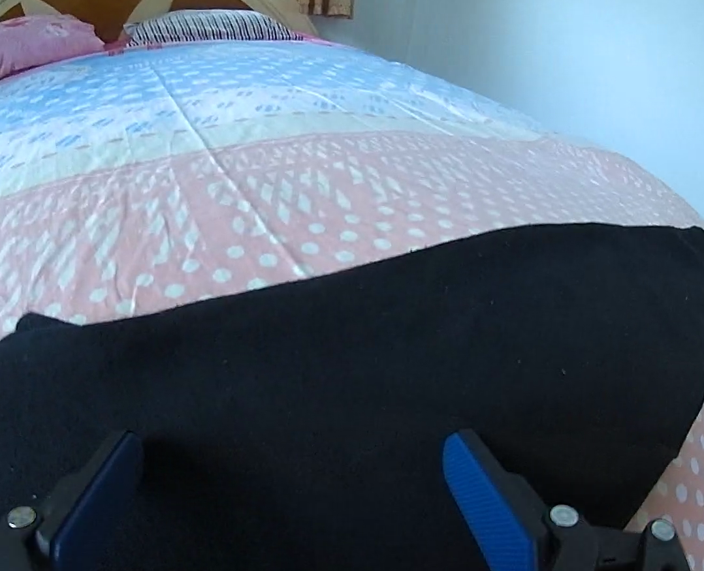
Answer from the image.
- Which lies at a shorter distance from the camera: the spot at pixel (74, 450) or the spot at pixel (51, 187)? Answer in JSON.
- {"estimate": "spot at pixel (74, 450)"}
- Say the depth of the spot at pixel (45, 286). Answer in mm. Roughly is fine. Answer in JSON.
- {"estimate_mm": 161}
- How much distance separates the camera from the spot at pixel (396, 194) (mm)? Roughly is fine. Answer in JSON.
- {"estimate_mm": 276}
